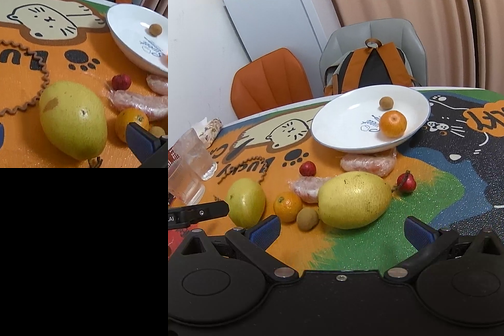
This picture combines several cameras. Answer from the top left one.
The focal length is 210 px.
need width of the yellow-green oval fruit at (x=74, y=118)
Just about 7.4 cm.
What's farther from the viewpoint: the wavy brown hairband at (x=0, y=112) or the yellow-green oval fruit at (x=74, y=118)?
The wavy brown hairband is the more distant one.
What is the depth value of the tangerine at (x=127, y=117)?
It's 22.3 cm away.
